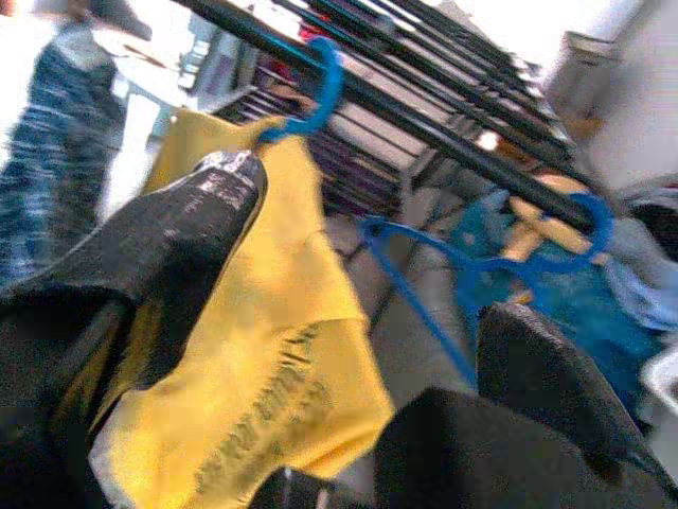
Which is the closer of the two, point x=512, y=335 or point x=206, y=196?
point x=206, y=196
Can you tell how far point x=228, y=157 is from the camera? (in m)
0.088 metres
Need to know the nearer one: point x=234, y=194 or point x=410, y=457.
point x=410, y=457
the camera and point x=574, y=385 more than 0.15 metres apart?
no
Please report the distance between the lens and point x=137, y=316. (in m)
0.058 metres
how far is it point x=574, y=385 to point x=234, y=194
(in m)
0.069 metres
If you stretched a string from point x=410, y=457 straight to point x=206, y=196, how long would it be? (in m)
0.050 metres
how far is point x=228, y=157 from point x=137, y=316 in real life
(in m)
0.041 metres
